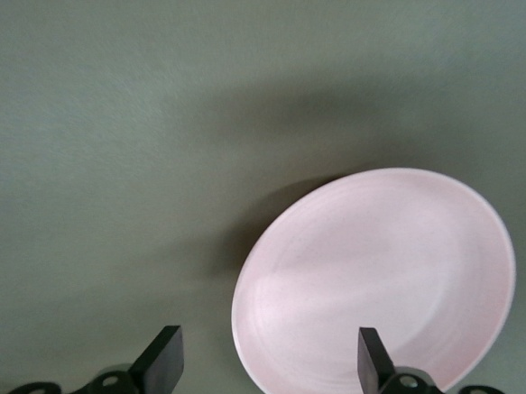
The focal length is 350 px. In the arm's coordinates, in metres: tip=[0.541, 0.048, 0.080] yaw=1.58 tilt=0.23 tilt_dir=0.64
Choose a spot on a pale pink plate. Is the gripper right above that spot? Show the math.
Pale pink plate: at (400, 251)
Spot straight below the gripper: (261, 286)
Gap right in the picture ≈ 0.100 m
Gap up in the picture ≈ 0.014 m
Picture right, in the arm's axes = (cos(yaw), sin(yaw)) = (cos(1.58), sin(1.58)) = (-0.009, 1.000)
Picture up, in the arm's axes = (-sin(yaw), cos(yaw)) = (-1.000, -0.009)
Move = gap right × picture right + gap up × picture up = 0.100 × (-0.009, 1.000) + 0.014 × (-1.000, -0.009) = (-0.015, 0.100) m
New position = tip + move = (0.541, 0.048) + (-0.015, 0.100) = (0.526, 0.148) m
Distance to move = √((-0.015)² + 0.100²) = 0.101 m
Lined up (within 0.02 m)? 0.101 ≥ 0.02, so no
